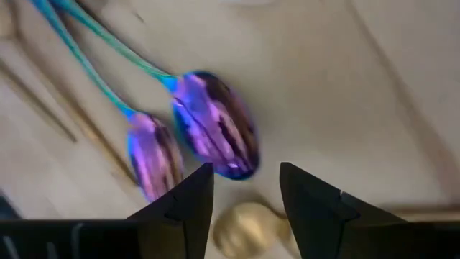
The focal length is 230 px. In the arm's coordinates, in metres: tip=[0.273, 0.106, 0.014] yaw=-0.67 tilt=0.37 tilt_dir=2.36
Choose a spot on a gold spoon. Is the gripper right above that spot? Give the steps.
Gold spoon: at (248, 229)
Spot straight below the gripper: (261, 156)
Gap right in the picture ≈ -0.005 m
Gap up in the picture ≈ -0.049 m
Picture right, in the arm's axes = (cos(yaw), sin(yaw)) = (cos(-0.67), sin(-0.67)) = (0.784, -0.621)
Picture up, in the arm's axes = (-sin(yaw), cos(yaw)) = (0.621, 0.784)
Move = gap right × picture right + gap up × picture up = -0.005 × (0.784, -0.621) + (-0.049) × (0.621, 0.784) = (-0.034, -0.035) m
Goal = tip + move = (0.273, 0.106) + (-0.034, -0.035) = (0.239, 0.071) m
Length of the move = √((-0.034)² + (-0.035)²) = 0.049 m
Lined up (within 0.02 m)? 0.049 ≥ 0.02, so no
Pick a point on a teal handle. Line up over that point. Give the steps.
Teal handle: at (66, 36)
Spot straight below the gripper: (261, 156)
Gap right in the picture ≈ -0.132 m
Gap up in the picture ≈ 0.062 m
Picture right, in the arm's axes = (cos(yaw), sin(yaw)) = (cos(-0.67), sin(-0.67)) = (0.784, -0.621)
Picture up, in the arm's axes = (-sin(yaw), cos(yaw)) = (0.621, 0.784)
Move = gap right × picture right + gap up × picture up = -0.132 × (0.784, -0.621) + 0.062 × (0.621, 0.784) = (-0.065, 0.131) m
Goal = tip + move = (0.273, 0.106) + (-0.065, 0.131) = (0.208, 0.237) m
Length of the move = √((-0.065)² + 0.131²) = 0.146 m
Lined up already (within 0.02 m)? 0.146 ≥ 0.02, so no
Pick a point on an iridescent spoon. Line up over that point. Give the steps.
Iridescent spoon: at (152, 144)
Spot straight below the gripper: (261, 156)
Gap right in the picture ≈ -0.063 m
Gap up in the picture ≈ 0.000 m
Picture right, in the arm's axes = (cos(yaw), sin(yaw)) = (cos(-0.67), sin(-0.67)) = (0.784, -0.621)
Picture up, in the arm's axes = (-sin(yaw), cos(yaw)) = (0.621, 0.784)
Move = gap right × picture right + gap up × picture up = -0.063 × (0.784, -0.621) + 0.000 × (0.621, 0.784) = (-0.049, 0.039) m
Goal = tip + move = (0.273, 0.106) + (-0.049, 0.039) = (0.224, 0.145) m
Length of the move = √((-0.049)² + 0.039²) = 0.063 m
Lined up already (within 0.02 m)? 0.063 ≥ 0.02, so no
